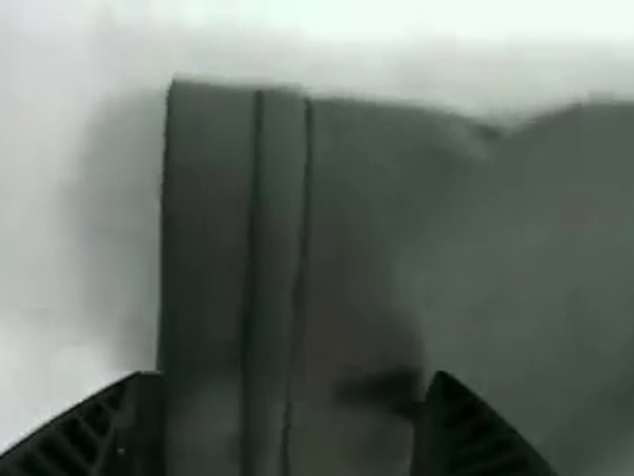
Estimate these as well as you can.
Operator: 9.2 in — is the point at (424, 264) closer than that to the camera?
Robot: Yes
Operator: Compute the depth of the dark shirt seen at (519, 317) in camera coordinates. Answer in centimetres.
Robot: Roughly 13.6 cm
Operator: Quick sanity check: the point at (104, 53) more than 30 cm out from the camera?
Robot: No
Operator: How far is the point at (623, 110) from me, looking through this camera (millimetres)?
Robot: Roughly 130 mm
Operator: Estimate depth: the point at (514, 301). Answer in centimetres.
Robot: Roughly 13.5 cm
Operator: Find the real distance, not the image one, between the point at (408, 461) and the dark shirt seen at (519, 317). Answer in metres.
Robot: Roughly 0.028 m
